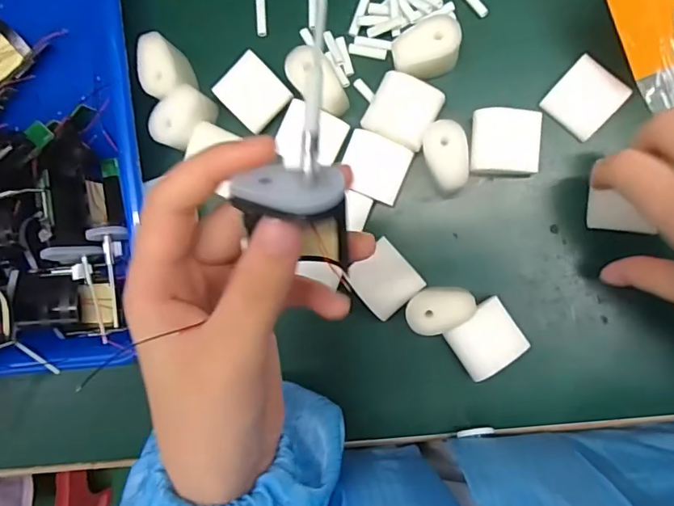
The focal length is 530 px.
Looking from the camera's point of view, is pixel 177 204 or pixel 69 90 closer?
pixel 177 204

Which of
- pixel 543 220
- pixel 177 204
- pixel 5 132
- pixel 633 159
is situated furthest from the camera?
pixel 5 132

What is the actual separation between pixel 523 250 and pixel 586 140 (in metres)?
0.07

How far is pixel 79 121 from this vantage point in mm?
321

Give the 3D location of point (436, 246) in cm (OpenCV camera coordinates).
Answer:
(5.8, -0.4, 30.8)

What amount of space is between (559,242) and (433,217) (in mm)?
72

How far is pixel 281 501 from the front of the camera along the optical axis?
198 millimetres

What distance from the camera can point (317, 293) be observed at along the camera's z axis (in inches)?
7.86

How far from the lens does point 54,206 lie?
0.31 metres

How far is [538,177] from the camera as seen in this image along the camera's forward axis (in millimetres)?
298

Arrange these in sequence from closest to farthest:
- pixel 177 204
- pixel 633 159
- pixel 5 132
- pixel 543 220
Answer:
pixel 177 204 → pixel 633 159 → pixel 543 220 → pixel 5 132

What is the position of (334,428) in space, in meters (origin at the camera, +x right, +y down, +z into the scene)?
(-0.001, 0.083, 0.250)

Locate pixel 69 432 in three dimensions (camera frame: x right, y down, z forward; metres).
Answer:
(-0.219, 0.147, 0.433)

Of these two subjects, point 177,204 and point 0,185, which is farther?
point 0,185

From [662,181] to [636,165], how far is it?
0.049 feet

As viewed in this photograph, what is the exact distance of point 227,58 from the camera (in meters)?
0.32

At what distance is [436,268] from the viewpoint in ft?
1.01

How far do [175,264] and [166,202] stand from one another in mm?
22

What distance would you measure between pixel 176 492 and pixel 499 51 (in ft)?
0.90

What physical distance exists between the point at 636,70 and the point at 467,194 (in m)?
0.10

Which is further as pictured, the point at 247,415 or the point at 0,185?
the point at 0,185

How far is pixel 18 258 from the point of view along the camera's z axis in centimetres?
31.7

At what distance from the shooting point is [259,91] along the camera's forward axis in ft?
1.01
